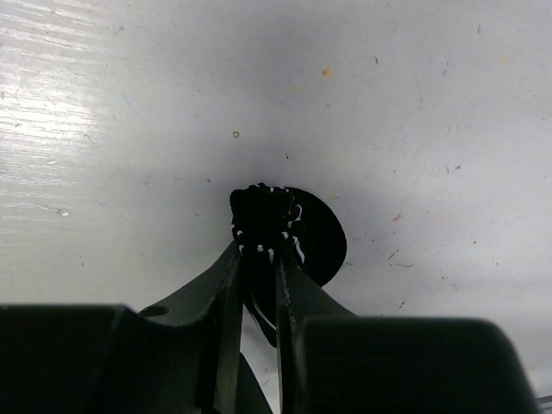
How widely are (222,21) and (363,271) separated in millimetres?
153

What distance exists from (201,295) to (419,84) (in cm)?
12.9

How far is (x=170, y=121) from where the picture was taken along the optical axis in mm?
127

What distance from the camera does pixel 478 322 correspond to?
34 mm

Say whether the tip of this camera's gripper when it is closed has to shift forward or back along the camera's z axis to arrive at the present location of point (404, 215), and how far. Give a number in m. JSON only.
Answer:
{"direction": "forward", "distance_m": 0.039}

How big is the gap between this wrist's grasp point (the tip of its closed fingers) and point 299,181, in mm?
36

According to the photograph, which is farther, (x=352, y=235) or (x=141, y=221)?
(x=352, y=235)

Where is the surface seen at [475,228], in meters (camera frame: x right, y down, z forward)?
(0.128, 0.013, 0.213)

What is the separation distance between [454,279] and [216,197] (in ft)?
0.605

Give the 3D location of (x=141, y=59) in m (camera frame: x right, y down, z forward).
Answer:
(-0.045, -0.051, 0.114)

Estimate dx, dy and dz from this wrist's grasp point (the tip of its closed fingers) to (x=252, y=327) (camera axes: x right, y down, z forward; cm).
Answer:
(-0.7, 5.2, 5.1)

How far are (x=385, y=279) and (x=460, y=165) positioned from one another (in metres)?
0.081

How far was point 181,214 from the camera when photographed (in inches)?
5.84

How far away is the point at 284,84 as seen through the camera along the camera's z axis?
132mm

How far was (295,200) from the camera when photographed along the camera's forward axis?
159mm

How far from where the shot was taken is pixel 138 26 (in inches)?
4.27

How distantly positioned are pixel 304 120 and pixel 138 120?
2.59 inches

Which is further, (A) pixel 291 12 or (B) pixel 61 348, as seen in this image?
(A) pixel 291 12

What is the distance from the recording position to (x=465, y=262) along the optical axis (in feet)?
0.751

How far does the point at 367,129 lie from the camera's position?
0.153m

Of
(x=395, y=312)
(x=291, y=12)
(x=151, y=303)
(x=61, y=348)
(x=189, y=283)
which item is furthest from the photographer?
(x=395, y=312)

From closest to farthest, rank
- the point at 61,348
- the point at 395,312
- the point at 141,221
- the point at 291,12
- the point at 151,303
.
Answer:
the point at 61,348 → the point at 291,12 → the point at 141,221 → the point at 151,303 → the point at 395,312

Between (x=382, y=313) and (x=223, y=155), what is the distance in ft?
0.532

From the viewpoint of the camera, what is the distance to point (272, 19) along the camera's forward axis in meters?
0.119

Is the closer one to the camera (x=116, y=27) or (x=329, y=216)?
(x=116, y=27)

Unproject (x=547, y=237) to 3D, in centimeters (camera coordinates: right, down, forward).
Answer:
(19.8, 2.1, 24.2)

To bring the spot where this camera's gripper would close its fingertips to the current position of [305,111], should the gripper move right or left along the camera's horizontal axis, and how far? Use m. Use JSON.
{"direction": "right", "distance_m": 0.019}
